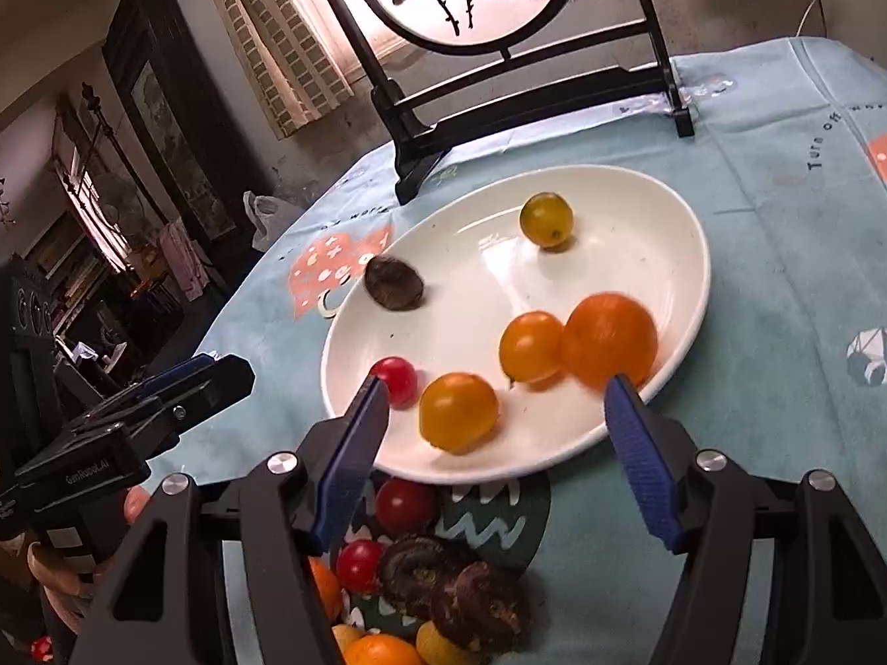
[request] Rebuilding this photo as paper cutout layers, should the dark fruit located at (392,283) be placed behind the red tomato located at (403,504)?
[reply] yes
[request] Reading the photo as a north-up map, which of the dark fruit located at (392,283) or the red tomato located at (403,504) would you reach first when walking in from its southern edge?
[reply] the red tomato
